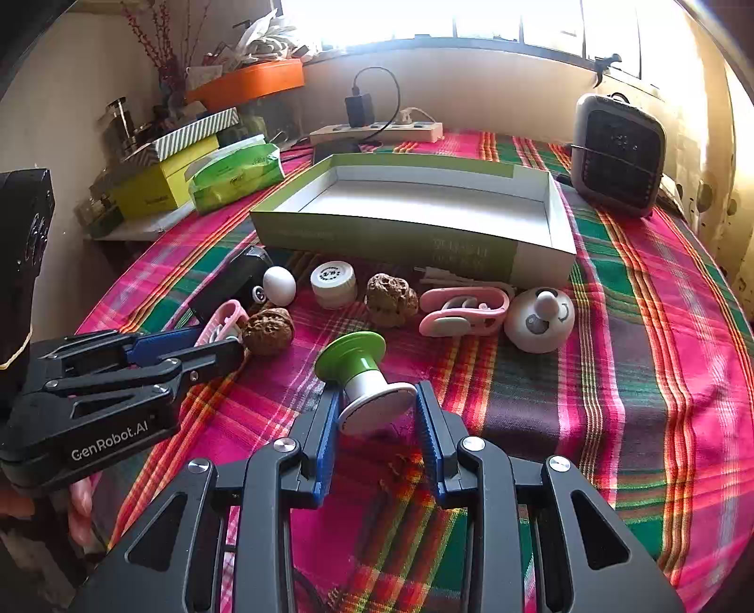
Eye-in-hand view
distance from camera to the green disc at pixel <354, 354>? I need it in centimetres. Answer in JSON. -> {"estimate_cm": 11.6}
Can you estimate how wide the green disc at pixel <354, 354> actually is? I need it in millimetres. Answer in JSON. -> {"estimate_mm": 16}
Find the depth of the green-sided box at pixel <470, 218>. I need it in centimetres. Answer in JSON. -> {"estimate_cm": 23.0}
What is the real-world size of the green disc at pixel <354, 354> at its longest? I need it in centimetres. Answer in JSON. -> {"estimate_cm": 3.2}
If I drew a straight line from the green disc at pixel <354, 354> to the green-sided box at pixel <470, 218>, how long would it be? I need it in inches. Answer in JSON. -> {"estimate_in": 6.9}
